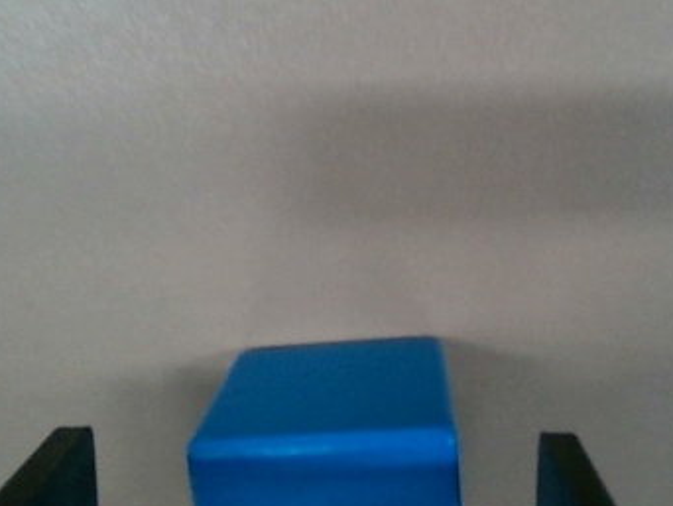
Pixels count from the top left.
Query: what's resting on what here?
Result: blue block on a plain greyish surface
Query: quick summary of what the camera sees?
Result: A blue block sits on a plain greyish surface, with dark gripper fingertips visible at the lower left and right.
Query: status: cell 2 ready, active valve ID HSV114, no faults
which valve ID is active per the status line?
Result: The active valve ID is HSV114.
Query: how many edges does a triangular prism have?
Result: 9 edges
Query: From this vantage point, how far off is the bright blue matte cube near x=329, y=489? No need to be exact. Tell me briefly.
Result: 15 cm.
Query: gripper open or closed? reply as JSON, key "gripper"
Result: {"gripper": "open"}
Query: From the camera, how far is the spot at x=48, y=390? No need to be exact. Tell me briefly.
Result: Its depth is about 20 cm.
